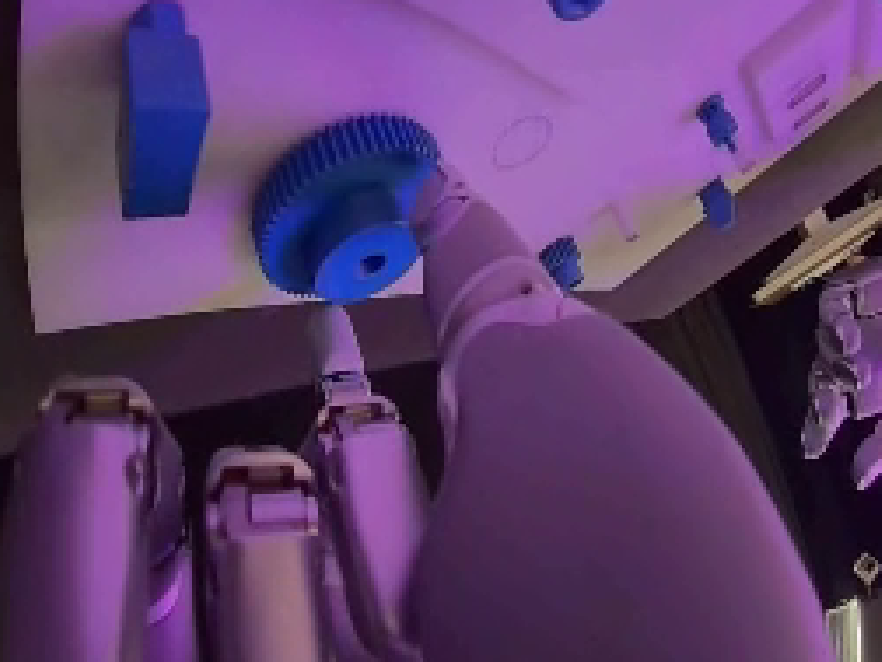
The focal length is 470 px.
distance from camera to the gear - 118 mm
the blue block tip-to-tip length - 31 mm
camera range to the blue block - 57 mm
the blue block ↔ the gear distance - 63 mm
